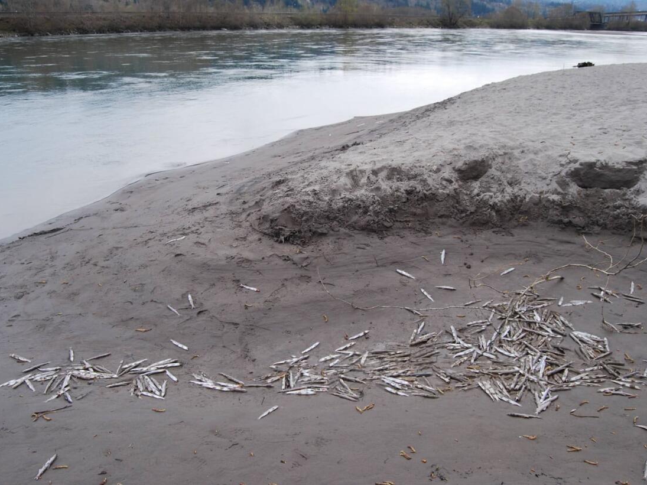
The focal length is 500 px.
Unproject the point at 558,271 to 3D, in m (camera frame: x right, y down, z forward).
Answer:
(2.09, 0.26, 4.42)

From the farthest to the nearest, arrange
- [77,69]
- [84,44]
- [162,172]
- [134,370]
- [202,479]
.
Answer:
[84,44]
[77,69]
[162,172]
[134,370]
[202,479]

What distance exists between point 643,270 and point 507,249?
1.12m

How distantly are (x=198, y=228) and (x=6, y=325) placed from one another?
1.99 m

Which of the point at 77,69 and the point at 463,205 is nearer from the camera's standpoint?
the point at 463,205

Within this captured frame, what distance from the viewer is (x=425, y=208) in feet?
16.6

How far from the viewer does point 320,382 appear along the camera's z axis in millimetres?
3359

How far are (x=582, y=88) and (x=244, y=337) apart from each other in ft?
21.9

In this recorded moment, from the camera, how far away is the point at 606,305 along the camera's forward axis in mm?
3990

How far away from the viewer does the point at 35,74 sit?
1856 centimetres

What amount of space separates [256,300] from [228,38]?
37559mm

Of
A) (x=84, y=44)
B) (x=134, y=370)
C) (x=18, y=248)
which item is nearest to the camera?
(x=134, y=370)

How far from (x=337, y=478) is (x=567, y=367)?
178 cm

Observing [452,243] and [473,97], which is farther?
[473,97]

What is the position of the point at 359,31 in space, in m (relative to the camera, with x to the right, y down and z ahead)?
(3.62, -21.28, 50.10)

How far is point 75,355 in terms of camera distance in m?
3.87

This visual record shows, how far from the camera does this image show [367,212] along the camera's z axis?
5.00 m

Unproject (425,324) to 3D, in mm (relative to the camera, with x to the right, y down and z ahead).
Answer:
(799, 638, 3896)

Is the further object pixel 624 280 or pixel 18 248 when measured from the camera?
pixel 18 248

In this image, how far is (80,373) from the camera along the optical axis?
143 inches

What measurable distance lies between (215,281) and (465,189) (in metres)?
2.67

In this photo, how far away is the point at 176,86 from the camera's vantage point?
635 inches

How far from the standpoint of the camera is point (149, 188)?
7.42 metres
